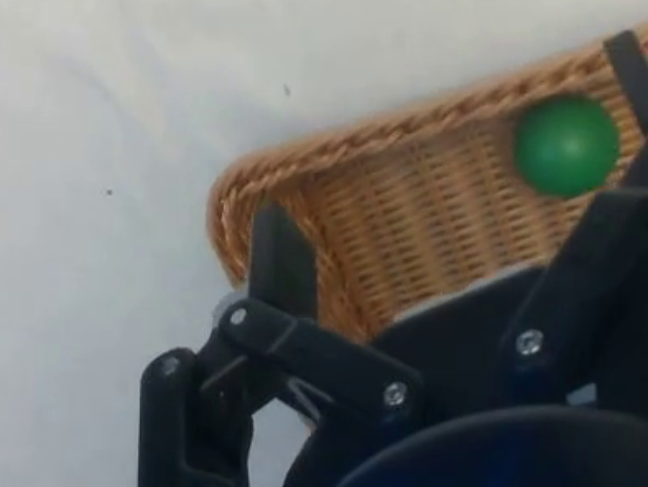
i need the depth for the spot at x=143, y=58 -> Around 47.8 centimetres.
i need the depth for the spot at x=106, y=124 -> Around 49.9 centimetres.
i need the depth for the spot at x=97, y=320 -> Around 55.6 centimetres.
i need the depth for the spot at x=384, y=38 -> Around 45.2 centimetres.
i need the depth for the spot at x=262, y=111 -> Around 47.9 centimetres.
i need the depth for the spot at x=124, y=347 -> Around 56.2 centimetres.
